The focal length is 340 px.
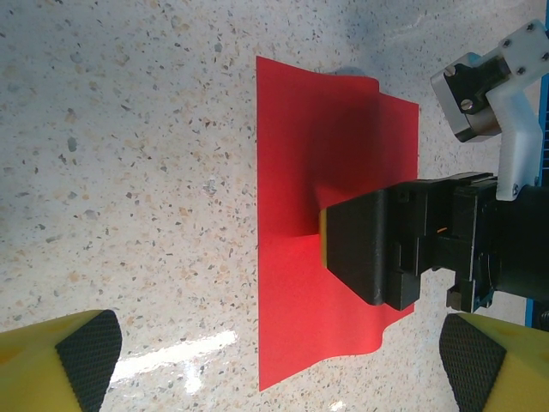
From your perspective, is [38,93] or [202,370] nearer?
[38,93]

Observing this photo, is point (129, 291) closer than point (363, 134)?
Yes

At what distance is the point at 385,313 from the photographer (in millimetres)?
285

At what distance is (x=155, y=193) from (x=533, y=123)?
189mm

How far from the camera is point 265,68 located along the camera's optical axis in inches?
7.46

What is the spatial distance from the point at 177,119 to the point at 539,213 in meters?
0.17

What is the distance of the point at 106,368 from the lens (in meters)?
0.09

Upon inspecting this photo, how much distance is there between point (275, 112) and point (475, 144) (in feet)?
1.04

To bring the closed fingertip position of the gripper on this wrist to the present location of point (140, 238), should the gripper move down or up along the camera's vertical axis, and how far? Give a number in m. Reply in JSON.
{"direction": "up", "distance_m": 0.020}

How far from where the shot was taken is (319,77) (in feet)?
0.72

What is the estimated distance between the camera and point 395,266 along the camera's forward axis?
163mm

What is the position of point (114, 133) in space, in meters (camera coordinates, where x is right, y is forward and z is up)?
(-0.067, 0.140, 0.030)

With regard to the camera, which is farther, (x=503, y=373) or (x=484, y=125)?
(x=484, y=125)

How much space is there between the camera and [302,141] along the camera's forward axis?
0.695 feet

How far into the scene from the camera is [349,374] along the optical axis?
0.26 m

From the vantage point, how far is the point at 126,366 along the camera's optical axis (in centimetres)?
14.8

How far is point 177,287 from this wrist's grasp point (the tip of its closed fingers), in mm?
85

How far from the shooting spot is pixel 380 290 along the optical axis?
0.17 m

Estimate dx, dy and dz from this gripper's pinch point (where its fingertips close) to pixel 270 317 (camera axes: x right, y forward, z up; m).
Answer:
(-0.004, 0.109, -0.033)

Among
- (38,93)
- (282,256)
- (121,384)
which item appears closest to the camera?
(38,93)

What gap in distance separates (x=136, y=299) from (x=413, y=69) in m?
0.29

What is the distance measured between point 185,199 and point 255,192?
0.04 metres

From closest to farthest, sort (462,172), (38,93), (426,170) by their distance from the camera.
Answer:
(38,93) → (426,170) → (462,172)

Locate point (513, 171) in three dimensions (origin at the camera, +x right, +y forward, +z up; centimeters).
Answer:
(11.2, 15.5, 1.6)

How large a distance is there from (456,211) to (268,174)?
0.10 meters

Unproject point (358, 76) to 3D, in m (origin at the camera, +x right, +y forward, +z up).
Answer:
(0.062, 0.243, 0.094)

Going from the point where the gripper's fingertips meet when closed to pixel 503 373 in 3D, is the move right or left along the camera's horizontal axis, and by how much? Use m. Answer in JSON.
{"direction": "right", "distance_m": 0.045}
